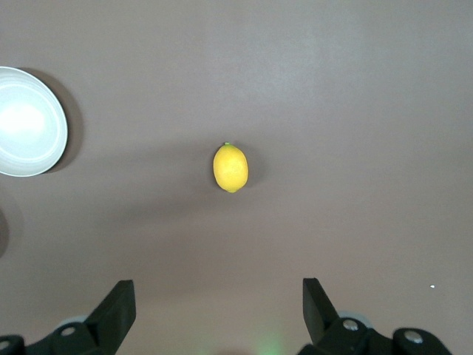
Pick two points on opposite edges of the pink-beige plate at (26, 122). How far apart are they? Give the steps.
Actual size ~ 18.5 cm
Edge pixels: (34, 76), (34, 175)
Size in the image = 175 - 76 = 99 px
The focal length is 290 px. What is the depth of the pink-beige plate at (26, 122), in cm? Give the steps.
Distance = focal length * actual size / size in the image = 290 * 18.5 / 99 = 54.2 cm
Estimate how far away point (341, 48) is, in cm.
51.1
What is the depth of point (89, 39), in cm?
50.8
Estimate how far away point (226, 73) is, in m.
0.523
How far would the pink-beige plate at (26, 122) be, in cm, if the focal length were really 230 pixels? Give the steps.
Distance = focal length * actual size / size in the image = 230 * 18.5 / 99 = 43.0 cm
